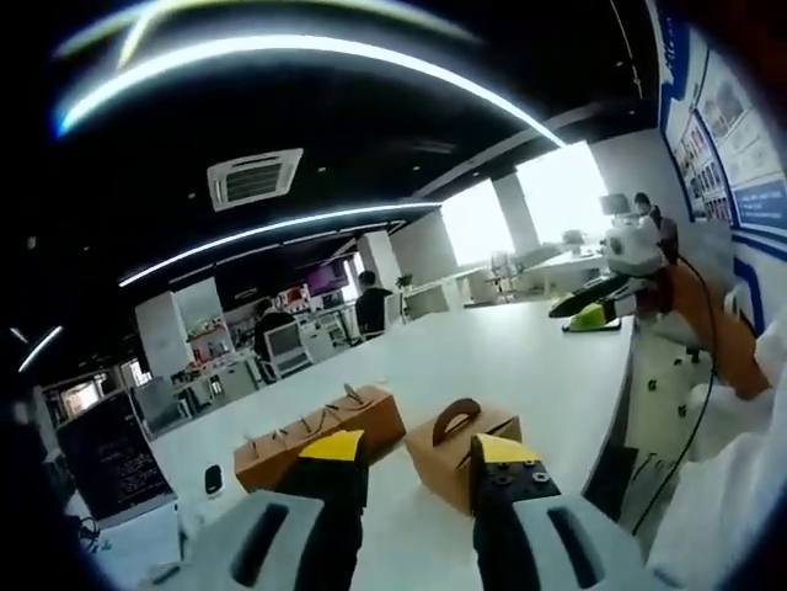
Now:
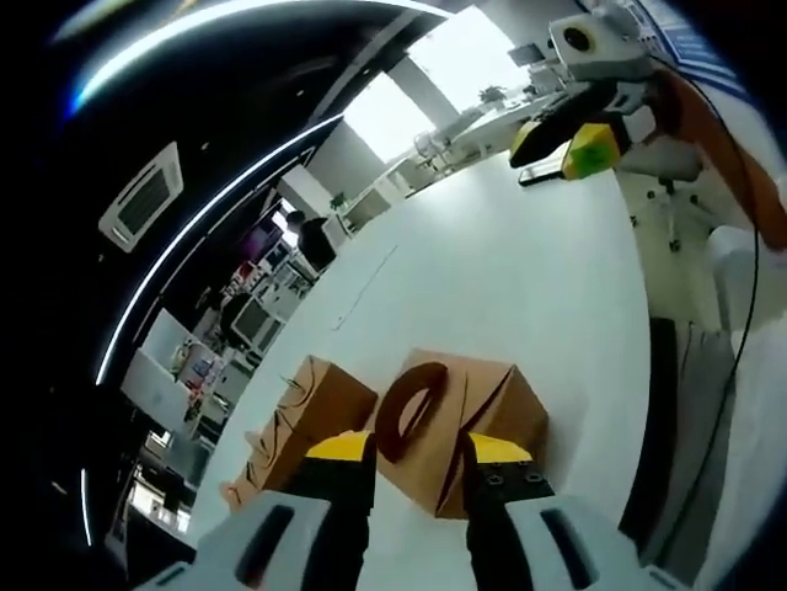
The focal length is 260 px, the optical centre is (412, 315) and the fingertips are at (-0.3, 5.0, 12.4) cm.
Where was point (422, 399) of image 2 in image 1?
[462, 419]
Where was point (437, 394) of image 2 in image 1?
[471, 420]
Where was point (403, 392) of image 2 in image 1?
[452, 411]
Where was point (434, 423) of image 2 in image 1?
[465, 434]
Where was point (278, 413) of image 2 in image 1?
[326, 410]
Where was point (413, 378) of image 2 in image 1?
[460, 406]
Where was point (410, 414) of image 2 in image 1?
[452, 425]
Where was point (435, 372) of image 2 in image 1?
[474, 408]
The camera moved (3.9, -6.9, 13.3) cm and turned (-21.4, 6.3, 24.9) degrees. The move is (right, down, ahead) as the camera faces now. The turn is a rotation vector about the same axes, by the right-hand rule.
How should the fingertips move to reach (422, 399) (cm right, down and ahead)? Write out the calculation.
Same point in image 1: (462, 419)
Lens distortion: small
With the camera's turn undone = (462, 419) rotated by (21.4, -6.3, -24.9) degrees = (447, 297)
Disparity in y = 297 − 399 = -102 px
Pixels from centre = 297 − 315 = -18 px
Depth = (focal length × move down − pixels from centre × move ahead) ÷ disparity = (260 × (-6.9) − (-18) × 13.3) ÷ (-102) = (-1794 − (-239.4)) ÷ (-102) = -1554.6 ÷ (-102) = 15.2 cm
Right of the camera ≈ 0.6 cm
Down from the camera ≈ 5.1 cm
From the fingertips = (right, down, depth) − fingertips = (0.6, 5.1, 15.2) − (-0.3, 5.0, 12.4) = (0.9, 0.1, 2.8) cm
Would the fingertips close on that exact spot? no
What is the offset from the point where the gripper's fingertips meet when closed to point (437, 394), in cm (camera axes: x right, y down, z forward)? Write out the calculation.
Same point in image 1: (471, 420)
Lens distortion: small
With the camera's turn undone = (471, 420) rotated by (21.4, -6.3, -24.9) degrees = (455, 294)
Disparity in y = 294 − 394 = -100 px
Pixels from centre = 294 − 315 = -21 px
Depth = (focal length × move down − pixels from centre × move ahead) ÷ disparity = (260 × (-6.9) − (-21) × 13.3) ÷ (-100) = (-1794 − (-279.3)) ÷ (-100) = -1514.7 ÷ (-100) = 15.1 cm
Right of the camera = (x − centre x) × depth ÷ focal length = (437 − 412) × 15.1 ÷ 260 = 1.5 cm
Down from the camera = (y − centre y) × depth ÷ focal length = (394 − 315) × 15.1 ÷ 260 = 4.6 cm
From the fingertips = (right, down, depth) − fingertips = (1.5, 4.6, 15.1) − (-0.3, 5.0, 12.4) = (1.8, -0.4, 2.7) cm
Would the fingertips close on that exact spot? no
